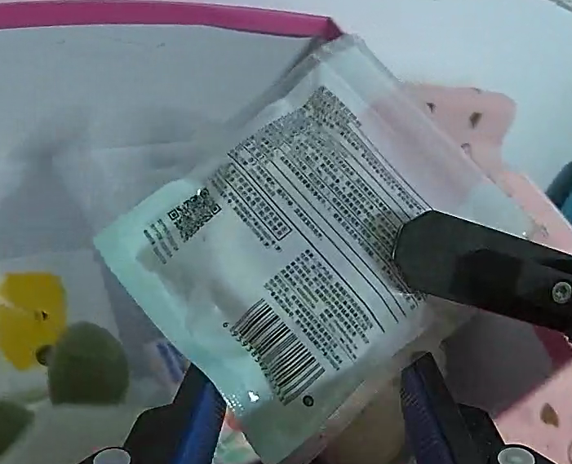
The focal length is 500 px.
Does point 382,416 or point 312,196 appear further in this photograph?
point 382,416

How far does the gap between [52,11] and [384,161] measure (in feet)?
0.613

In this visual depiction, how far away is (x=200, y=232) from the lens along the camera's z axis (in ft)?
0.367

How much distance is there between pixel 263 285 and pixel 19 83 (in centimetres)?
20.1

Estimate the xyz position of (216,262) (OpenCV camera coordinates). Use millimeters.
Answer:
(-15, 7, 110)

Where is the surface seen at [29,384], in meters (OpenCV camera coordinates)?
(-0.106, 0.062, 0.181)

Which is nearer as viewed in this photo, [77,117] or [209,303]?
[209,303]

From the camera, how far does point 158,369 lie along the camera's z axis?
0.166 metres

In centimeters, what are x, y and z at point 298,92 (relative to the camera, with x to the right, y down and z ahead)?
(0.3, -3.3, 11.7)

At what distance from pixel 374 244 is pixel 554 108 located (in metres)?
0.657

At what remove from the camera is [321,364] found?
0.345 feet

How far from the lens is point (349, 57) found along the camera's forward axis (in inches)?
4.63

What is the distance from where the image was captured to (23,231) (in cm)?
24.2

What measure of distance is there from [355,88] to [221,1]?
8.55 inches

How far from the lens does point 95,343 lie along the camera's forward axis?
0.504 feet

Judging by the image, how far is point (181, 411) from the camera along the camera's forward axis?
0.094m

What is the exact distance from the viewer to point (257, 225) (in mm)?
112

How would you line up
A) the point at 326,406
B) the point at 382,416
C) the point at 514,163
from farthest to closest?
the point at 514,163
the point at 382,416
the point at 326,406

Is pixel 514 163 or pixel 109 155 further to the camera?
pixel 514 163

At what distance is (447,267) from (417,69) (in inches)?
14.78

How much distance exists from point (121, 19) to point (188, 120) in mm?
95

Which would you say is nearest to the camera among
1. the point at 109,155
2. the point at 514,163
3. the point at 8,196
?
the point at 8,196

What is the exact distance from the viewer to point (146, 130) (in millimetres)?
303
